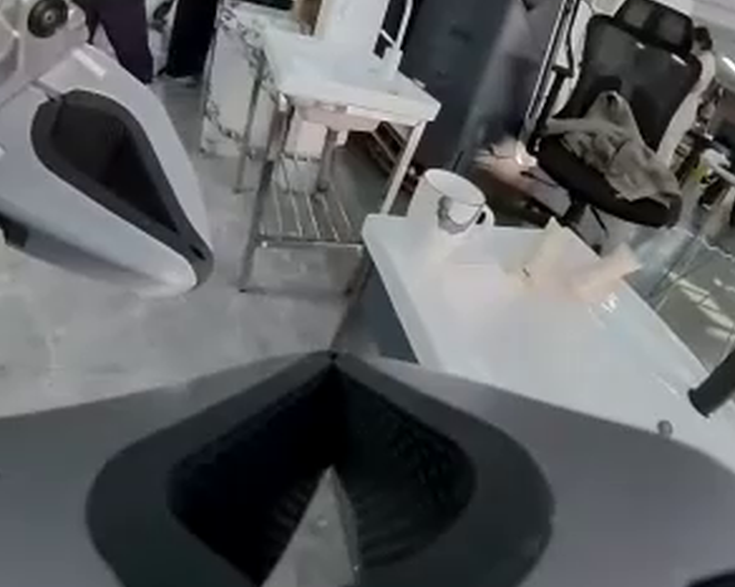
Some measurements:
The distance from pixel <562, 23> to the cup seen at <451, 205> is 139.3 centimetres.
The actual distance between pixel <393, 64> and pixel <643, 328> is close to 103.8 centimetres.
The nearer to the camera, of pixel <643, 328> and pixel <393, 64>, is pixel <643, 328>.
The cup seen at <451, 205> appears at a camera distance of 39.3 centimetres.
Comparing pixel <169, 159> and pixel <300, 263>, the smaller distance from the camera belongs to pixel <169, 159>.
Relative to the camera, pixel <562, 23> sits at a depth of 116.6 centimetres.
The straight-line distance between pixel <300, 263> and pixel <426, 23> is 116.5 centimetres.
